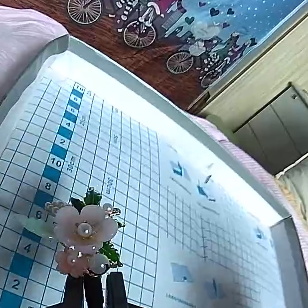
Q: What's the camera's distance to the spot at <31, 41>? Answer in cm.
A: 24.7 centimeters
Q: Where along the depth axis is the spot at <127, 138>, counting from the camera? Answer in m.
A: 0.250 meters
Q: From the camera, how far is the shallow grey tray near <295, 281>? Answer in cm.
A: 32.0 centimeters
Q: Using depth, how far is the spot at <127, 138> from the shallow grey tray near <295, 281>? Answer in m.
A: 0.264 meters
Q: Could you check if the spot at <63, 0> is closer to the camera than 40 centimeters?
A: No
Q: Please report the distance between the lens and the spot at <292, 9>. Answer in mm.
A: 882 millimeters
